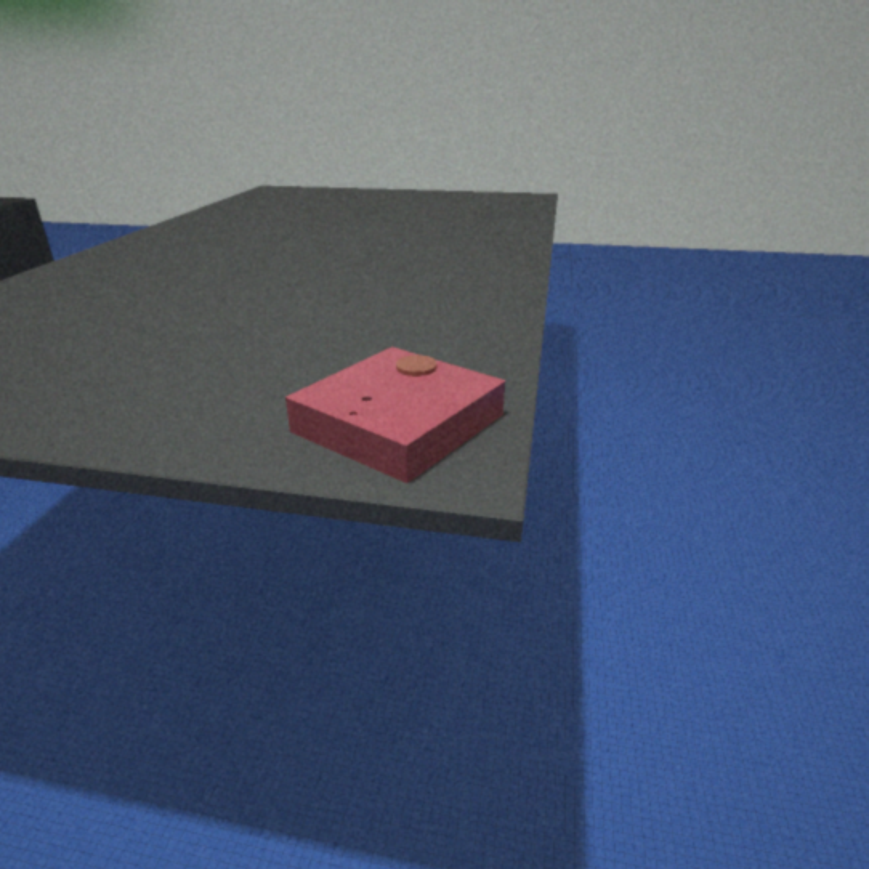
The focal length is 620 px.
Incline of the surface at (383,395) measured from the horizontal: 0 degrees
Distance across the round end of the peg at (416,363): 5.1 cm
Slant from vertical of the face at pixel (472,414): 1 degree
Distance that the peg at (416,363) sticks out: 0.7 cm
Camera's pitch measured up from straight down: 60 degrees
